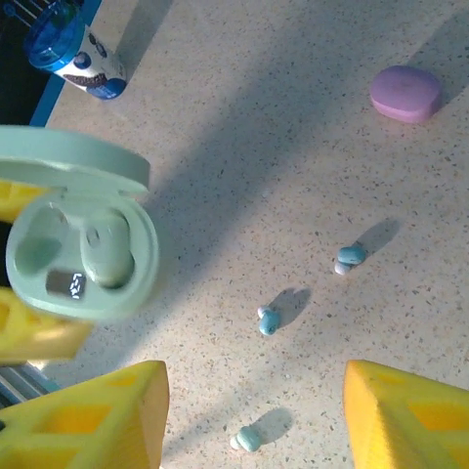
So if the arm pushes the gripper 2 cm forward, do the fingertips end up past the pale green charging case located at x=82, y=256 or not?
no
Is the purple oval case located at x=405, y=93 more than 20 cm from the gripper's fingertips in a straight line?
yes
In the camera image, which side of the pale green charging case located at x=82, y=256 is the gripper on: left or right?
right
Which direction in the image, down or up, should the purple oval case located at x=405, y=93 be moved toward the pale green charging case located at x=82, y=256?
down
